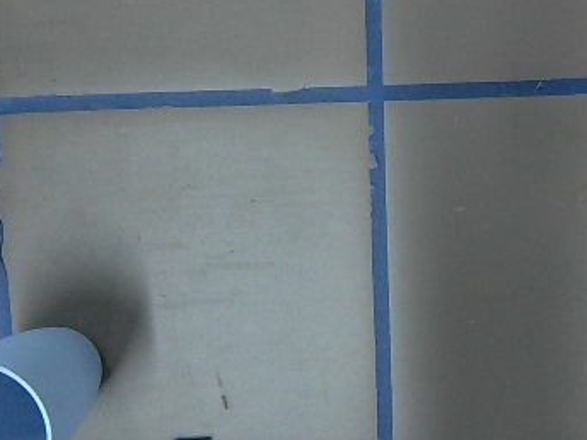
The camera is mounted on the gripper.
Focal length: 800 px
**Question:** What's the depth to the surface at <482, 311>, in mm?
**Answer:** roughly 499 mm

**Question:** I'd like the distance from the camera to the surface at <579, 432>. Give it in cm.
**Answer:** roughly 50.4 cm

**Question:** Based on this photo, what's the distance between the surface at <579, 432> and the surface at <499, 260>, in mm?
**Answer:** roughly 125 mm

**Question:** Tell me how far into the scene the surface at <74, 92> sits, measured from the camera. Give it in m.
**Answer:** roughly 0.508 m

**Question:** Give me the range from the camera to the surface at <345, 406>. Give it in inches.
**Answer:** roughly 20.6 in

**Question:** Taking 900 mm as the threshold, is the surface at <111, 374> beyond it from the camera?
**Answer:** no

